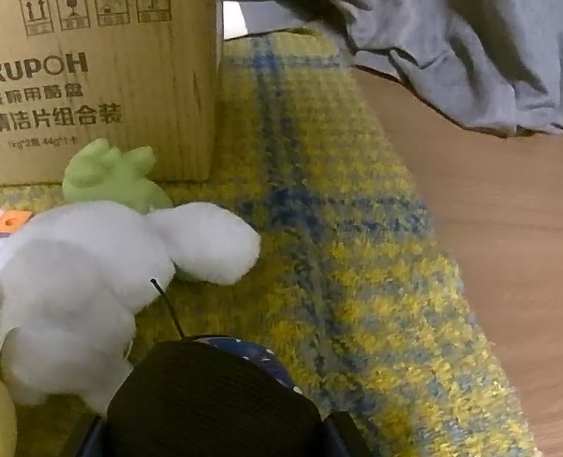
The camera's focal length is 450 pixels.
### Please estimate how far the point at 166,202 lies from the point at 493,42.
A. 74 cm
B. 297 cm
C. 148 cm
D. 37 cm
D.

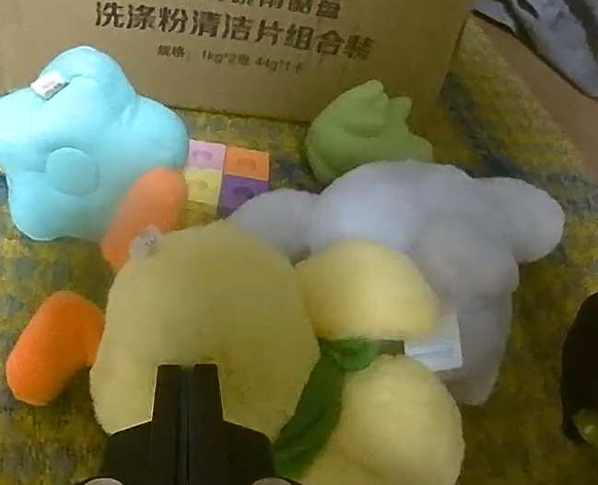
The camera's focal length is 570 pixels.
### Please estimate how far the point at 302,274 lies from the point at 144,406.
6 cm

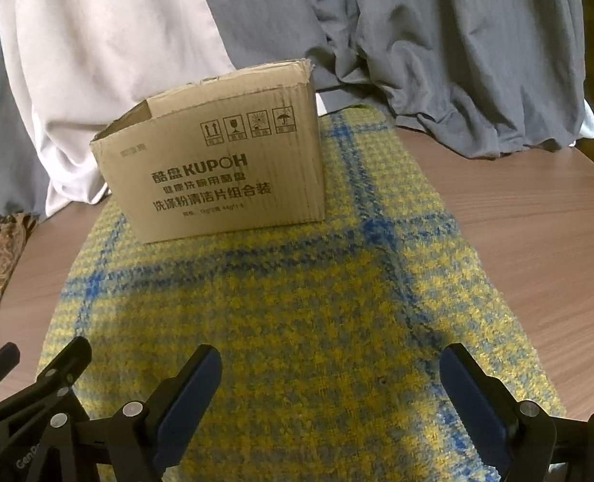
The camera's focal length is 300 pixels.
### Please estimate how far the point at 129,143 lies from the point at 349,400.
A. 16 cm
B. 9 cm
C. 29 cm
C.

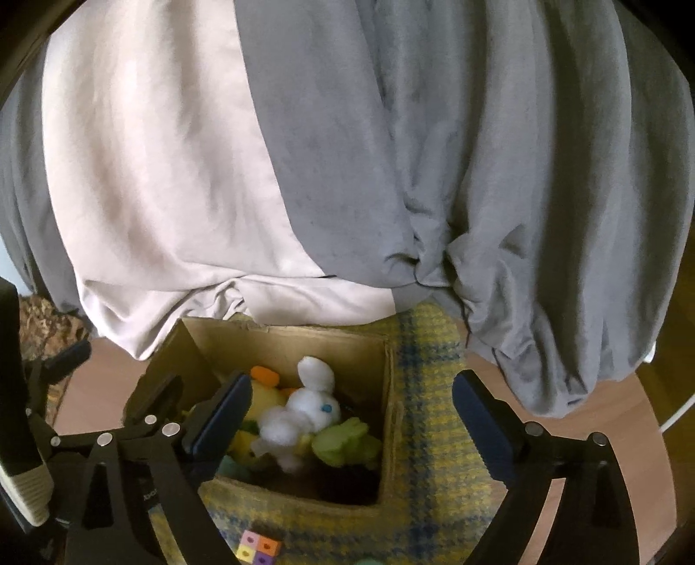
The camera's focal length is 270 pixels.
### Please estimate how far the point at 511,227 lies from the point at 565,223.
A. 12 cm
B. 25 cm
A.

